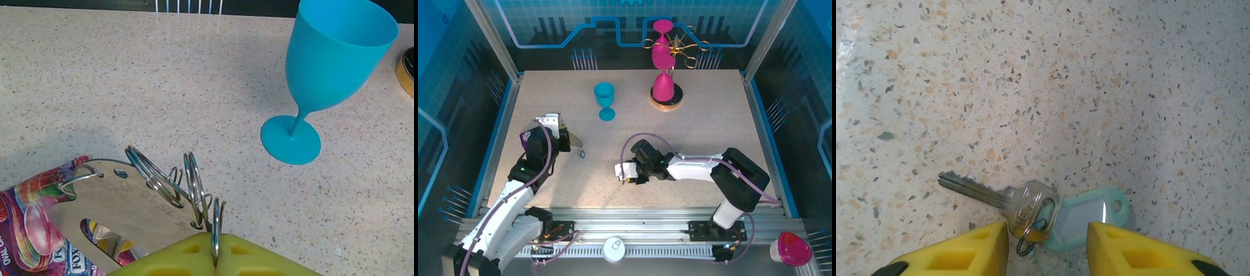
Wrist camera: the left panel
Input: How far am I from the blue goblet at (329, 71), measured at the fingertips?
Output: 20.7 cm.
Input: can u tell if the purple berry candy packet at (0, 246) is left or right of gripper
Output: Left.
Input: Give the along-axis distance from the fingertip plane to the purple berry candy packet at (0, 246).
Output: 11.2 cm.
